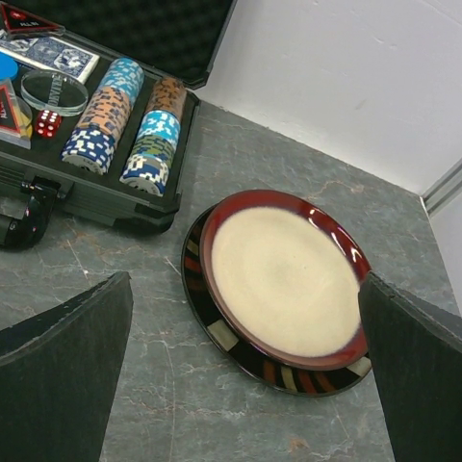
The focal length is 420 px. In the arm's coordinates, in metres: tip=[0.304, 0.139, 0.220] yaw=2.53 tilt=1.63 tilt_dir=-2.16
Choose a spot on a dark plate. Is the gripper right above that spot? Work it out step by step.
Dark plate: pixel (295, 380)
Going straight down, the gripper lands at: (124, 443)
Offset right in the picture ~ 0.128 m
Offset up in the picture ~ 0.058 m
Picture right, in the arm's axes = (cos(yaw), sin(yaw)) = (cos(2.53), sin(2.53)) = (-0.819, 0.574)
Picture up, in the arm's axes = (-sin(yaw), cos(yaw)) = (-0.574, -0.819)
Move = offset right * picture right + offset up * picture up = 0.128 * (-0.819, 0.574) + 0.058 * (-0.574, -0.819) = (-0.138, 0.026) m
New position = tip + move = (0.304, 0.139) + (-0.138, 0.026) = (0.166, 0.165) m
Length of the move = sqrt((-0.138)**2 + 0.026**2) = 0.140 m
Lined up (within 0.02 m)? 0.140 >= 0.02, so no
